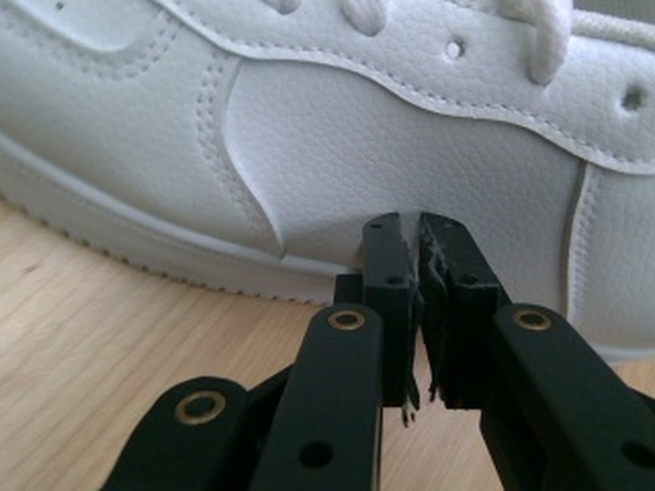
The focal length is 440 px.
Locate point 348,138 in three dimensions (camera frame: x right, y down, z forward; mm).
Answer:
(5, -24, 100)

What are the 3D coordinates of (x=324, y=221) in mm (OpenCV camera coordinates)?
(0, -6, 111)

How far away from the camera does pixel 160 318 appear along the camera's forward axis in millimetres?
125

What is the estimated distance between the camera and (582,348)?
0.06 meters

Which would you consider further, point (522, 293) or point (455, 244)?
point (522, 293)

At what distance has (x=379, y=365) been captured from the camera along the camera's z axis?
0.06 metres

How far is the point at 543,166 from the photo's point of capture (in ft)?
0.31

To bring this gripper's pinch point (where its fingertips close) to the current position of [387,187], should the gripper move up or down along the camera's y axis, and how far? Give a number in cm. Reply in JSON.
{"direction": "up", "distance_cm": 2.1}

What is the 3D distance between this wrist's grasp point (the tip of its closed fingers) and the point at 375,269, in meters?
0.03

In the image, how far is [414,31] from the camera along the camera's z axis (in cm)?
8.8

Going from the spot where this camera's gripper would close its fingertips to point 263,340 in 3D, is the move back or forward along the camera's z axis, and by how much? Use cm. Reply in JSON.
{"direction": "forward", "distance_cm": 2.1}

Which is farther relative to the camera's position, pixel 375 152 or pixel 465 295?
pixel 375 152

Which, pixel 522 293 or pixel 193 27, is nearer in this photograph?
pixel 193 27

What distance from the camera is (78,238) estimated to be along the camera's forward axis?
4.85 inches

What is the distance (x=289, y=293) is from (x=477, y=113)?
71 millimetres

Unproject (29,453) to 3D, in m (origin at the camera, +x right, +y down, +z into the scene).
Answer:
(-0.068, 0.047, 0.106)

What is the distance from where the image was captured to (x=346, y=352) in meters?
0.07

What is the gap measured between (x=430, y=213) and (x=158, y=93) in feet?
0.22

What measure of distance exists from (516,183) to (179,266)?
91 millimetres

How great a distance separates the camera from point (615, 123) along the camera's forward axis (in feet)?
0.29

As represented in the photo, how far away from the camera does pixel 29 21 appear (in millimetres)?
92

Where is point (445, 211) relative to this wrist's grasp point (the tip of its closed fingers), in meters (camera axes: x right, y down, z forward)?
(0.009, -0.015, -0.005)

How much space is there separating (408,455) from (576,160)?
0.10 m

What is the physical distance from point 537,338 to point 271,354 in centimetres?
8.4
